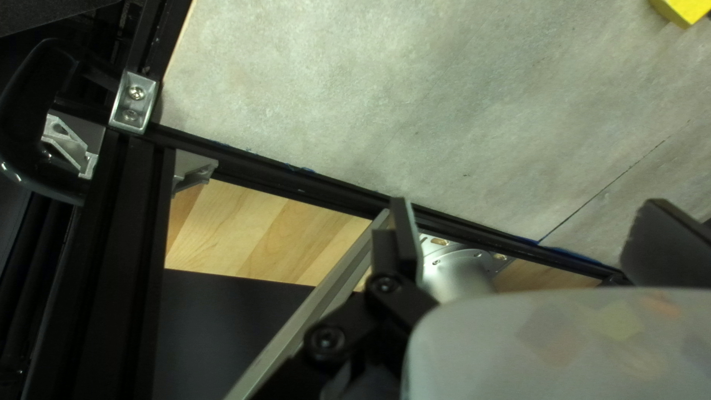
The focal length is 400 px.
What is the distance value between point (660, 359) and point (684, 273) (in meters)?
0.075

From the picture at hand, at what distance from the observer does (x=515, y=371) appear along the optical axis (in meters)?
0.066

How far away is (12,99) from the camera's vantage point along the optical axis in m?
0.258

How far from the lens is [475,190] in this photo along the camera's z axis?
1.333 ft

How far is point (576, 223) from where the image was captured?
20.38 inches

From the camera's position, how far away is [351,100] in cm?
28.7

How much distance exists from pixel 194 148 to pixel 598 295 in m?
0.244

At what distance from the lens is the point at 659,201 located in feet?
0.455

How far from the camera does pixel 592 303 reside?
7.8 centimetres

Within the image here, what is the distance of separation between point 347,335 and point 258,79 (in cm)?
20.5

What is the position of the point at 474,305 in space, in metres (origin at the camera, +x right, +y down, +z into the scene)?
(0.024, 0.021, 0.079)

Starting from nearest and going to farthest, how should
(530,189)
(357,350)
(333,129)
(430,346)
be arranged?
(430,346) < (357,350) < (333,129) < (530,189)

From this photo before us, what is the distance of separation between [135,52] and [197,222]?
15.4 cm

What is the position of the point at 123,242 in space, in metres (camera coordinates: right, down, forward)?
(-0.110, 0.019, 0.187)

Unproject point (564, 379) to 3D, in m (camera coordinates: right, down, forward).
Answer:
(0.034, 0.029, 0.064)

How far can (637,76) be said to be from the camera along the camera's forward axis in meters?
0.351

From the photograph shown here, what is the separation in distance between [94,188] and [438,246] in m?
0.357

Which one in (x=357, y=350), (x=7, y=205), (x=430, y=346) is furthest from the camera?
(x=7, y=205)

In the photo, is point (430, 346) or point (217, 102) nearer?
point (430, 346)

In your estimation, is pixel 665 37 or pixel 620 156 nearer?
pixel 665 37

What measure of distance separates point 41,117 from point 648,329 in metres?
0.337

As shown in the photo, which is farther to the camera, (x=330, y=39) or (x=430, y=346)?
(x=330, y=39)

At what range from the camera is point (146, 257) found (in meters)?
0.193
